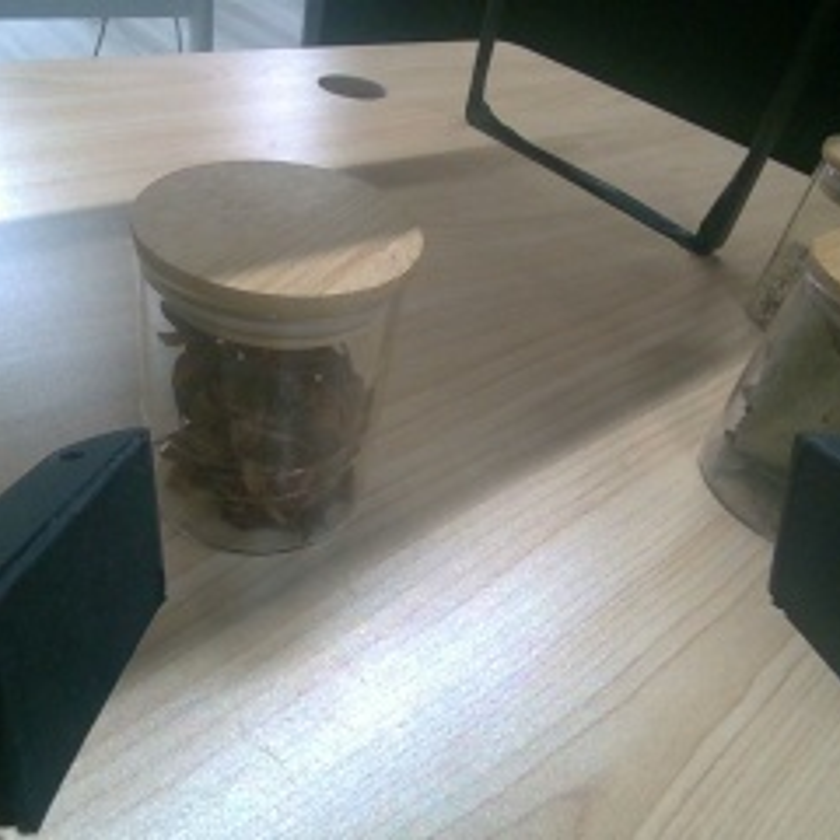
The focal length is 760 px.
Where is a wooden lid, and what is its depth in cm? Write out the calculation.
Pixel: (271, 239)
Edges: (138, 241), (421, 241)
Span in the image = 421 - 138 = 283 px
Physical span: about 6.4 cm
Depth = focal length * physical span / span in the image = 760 * 6.4 / 283 = 17.2 cm
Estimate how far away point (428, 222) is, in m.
0.384
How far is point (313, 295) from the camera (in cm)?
15.6
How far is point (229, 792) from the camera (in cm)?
16.2
